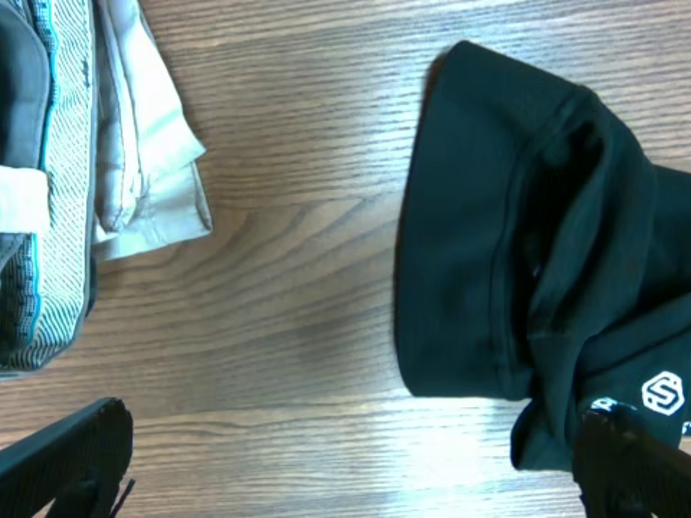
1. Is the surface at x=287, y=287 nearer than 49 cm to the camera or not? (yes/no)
yes
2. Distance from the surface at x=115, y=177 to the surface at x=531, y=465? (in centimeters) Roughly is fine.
around 26 cm
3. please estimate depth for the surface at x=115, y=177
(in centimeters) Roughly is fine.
around 24 cm
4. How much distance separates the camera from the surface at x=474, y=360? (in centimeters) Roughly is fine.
around 25 cm
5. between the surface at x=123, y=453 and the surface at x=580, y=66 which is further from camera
the surface at x=580, y=66
